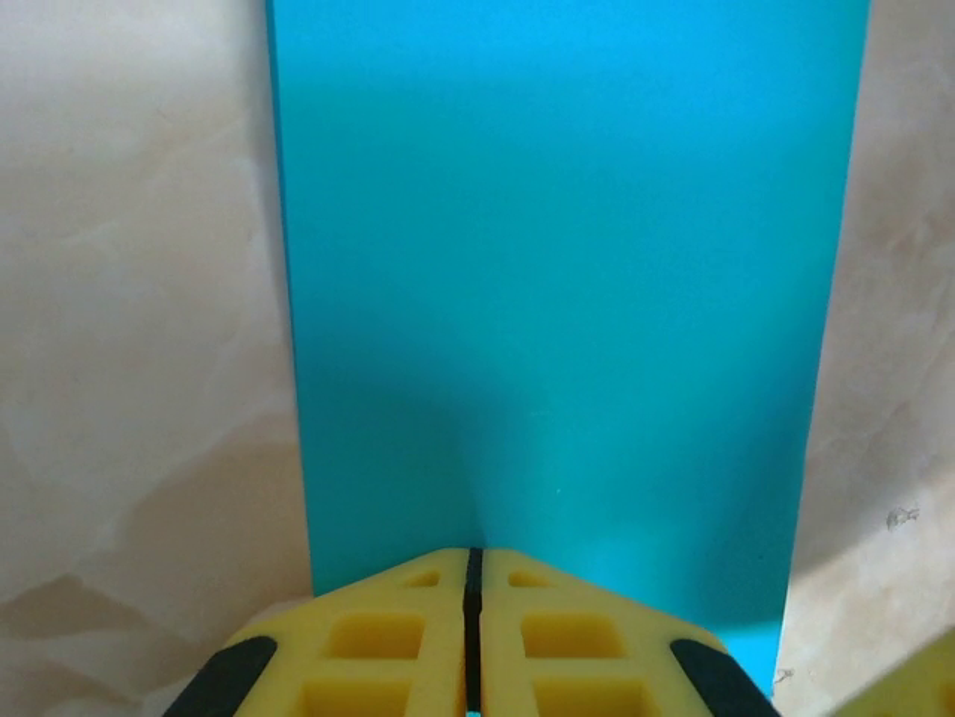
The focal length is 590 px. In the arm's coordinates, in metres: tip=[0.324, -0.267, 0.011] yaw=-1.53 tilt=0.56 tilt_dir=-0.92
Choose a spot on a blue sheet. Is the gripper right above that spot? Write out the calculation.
Blue sheet: pixel (561, 209)
Spot straight below the gripper: (472, 577)
Gap right in the image ≈ 0.014 m
Gap up in the image ≈ 0.058 m
Image right, in the arm's axes = (cos(yaw), sin(yaw)) = (cos(-1.53), sin(-1.53)) = (0.041, -0.999)
Image up, in the arm's axes = (-sin(yaw), cos(yaw)) = (0.999, 0.041)
Move = gap right * image right + gap up * image up = 0.014 * (0.041, -0.999) + 0.058 * (0.999, 0.041) = (0.059, -0.012) m
Goal = tip + move = (0.324, -0.267) + (0.059, -0.012) = (0.383, -0.279) m
Length of the move = sqrt(0.059^2 + (-0.012)^2) = 0.060 m
Lined up (within 0.02 m)? 0.060 >= 0.02, so no
